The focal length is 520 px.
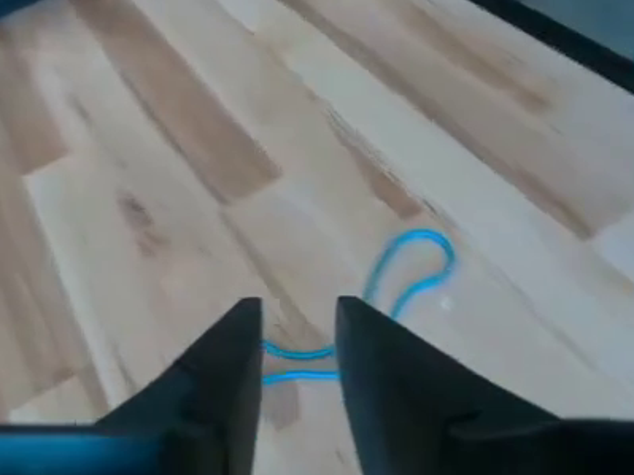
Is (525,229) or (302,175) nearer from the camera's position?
(525,229)

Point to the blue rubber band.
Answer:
(413, 261)

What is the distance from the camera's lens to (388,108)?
0.307 metres

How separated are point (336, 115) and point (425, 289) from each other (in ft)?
0.403

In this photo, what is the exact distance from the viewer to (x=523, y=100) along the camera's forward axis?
302 mm

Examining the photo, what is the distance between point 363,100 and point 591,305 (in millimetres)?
163

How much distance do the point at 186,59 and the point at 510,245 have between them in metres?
0.244

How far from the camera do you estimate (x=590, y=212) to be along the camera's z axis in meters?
0.257

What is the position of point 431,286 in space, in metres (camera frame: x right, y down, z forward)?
(0.051, 0.022, 0.241)

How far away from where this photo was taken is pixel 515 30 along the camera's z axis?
33.6 centimetres

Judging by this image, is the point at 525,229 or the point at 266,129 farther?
the point at 266,129

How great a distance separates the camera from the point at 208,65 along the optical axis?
13.57 inches

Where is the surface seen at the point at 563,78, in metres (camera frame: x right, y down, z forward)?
(0.139, -0.091, 0.309)

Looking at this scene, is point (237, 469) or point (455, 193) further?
point (455, 193)

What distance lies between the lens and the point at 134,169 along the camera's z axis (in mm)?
297

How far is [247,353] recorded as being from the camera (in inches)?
3.06

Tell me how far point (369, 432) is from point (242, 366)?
0.089 ft

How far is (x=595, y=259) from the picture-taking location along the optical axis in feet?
0.798
